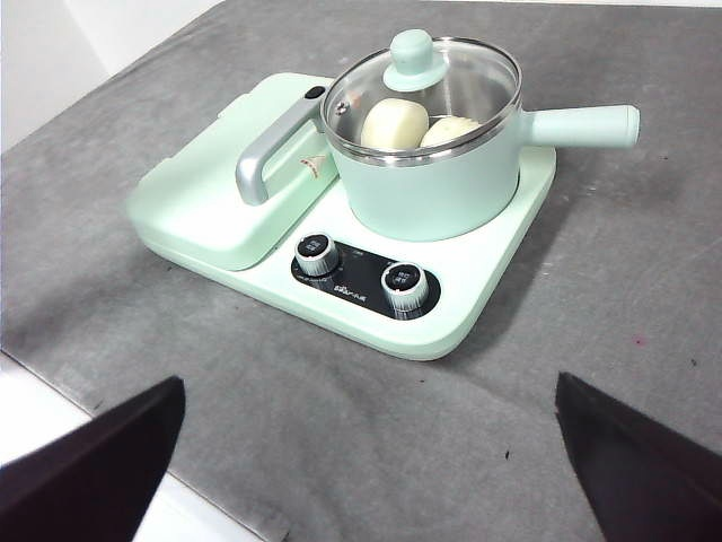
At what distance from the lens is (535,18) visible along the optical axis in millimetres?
734

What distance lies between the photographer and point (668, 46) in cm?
61.8

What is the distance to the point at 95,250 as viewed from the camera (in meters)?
0.594

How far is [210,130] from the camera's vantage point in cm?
55.0

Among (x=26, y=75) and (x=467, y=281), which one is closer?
(x=467, y=281)

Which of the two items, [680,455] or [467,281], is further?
[467,281]

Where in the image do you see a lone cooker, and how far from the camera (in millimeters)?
(340,216), 463 millimeters

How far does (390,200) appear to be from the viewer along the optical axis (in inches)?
15.46

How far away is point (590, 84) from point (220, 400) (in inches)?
21.10

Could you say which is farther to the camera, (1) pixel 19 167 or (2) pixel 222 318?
(1) pixel 19 167

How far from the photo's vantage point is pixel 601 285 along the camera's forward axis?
1.379 feet

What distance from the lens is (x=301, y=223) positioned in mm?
468

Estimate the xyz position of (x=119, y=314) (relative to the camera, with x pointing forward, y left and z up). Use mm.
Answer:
(516, 253, -45)

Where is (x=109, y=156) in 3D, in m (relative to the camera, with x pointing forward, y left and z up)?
(0.731, 0.372, 0.162)

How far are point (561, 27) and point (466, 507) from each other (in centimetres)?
64.2

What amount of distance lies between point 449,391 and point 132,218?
0.333 m

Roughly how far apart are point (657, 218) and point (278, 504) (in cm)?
39.3

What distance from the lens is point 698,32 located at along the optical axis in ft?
2.049
